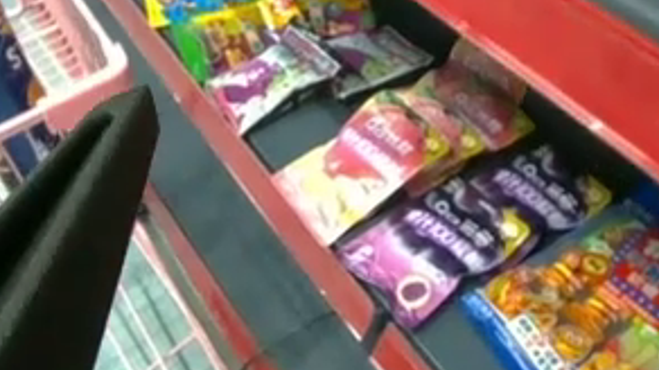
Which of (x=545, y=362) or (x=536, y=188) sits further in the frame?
(x=536, y=188)

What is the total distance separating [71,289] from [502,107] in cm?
75.4

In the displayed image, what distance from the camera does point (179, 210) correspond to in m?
1.29

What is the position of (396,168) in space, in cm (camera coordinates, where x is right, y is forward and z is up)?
(6.8, 73.8, 1.7)

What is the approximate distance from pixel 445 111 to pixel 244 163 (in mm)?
224

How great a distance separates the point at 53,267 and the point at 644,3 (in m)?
0.24

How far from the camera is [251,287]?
3.885ft

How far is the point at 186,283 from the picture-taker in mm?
1258

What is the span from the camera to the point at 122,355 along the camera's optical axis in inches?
45.93

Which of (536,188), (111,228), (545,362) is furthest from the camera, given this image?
(536,188)

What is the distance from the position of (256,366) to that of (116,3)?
556 mm

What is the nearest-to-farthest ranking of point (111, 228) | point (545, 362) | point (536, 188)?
point (111, 228), point (545, 362), point (536, 188)

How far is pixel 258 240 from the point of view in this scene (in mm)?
1233

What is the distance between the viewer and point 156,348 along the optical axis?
1.21m

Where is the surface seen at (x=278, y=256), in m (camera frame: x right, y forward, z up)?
(-0.075, 1.206, -0.111)

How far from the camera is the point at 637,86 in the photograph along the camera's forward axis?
0.26 metres

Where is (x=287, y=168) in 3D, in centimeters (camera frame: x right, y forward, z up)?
(-4.0, 78.9, 1.8)

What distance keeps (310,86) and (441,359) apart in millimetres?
354

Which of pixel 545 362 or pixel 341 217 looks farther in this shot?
pixel 341 217

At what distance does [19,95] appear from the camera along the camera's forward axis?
23.46 inches

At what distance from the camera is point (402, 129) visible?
2.491ft

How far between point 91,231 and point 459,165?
0.68 meters
